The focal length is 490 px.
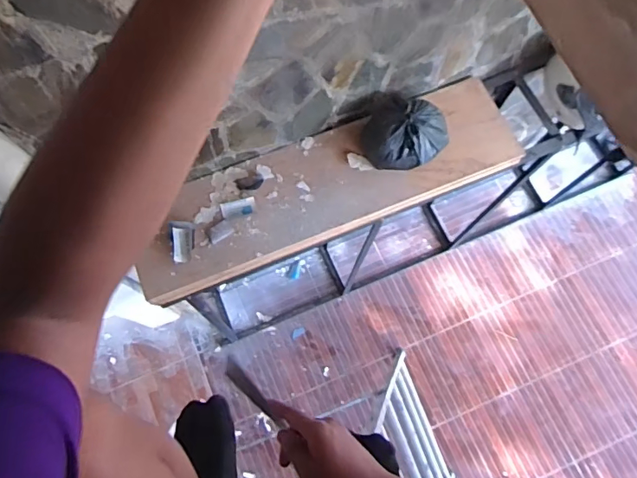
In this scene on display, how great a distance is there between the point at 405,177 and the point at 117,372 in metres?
1.81

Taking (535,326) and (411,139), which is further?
(535,326)

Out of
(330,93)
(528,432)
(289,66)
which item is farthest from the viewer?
(528,432)

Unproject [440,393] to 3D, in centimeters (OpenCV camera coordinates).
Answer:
(61.4, 78.4, 252.4)

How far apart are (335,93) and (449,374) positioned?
1.74 metres

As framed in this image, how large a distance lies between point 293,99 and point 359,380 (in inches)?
66.19

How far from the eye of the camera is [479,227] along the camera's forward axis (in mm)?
2720

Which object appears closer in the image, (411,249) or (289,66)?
(289,66)

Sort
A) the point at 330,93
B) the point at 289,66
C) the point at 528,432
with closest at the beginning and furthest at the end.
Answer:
the point at 289,66 → the point at 330,93 → the point at 528,432

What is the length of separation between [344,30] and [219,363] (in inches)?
73.98

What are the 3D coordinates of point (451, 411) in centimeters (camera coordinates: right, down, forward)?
(66.4, 86.7, 250.1)

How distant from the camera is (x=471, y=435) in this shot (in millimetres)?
2484

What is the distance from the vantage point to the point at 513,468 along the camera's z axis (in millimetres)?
2471

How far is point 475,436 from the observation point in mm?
2484

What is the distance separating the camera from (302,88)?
125.0cm

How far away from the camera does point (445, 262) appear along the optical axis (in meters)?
2.73

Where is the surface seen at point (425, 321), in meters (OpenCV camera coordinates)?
(0.561, 0.436, 2.619)

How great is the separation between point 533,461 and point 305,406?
1159 mm

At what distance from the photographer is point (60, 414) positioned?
221 millimetres

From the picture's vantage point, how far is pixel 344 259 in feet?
8.81

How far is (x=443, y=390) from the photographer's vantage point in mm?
2523

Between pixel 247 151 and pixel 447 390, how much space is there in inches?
68.39

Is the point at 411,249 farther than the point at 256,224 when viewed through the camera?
Yes
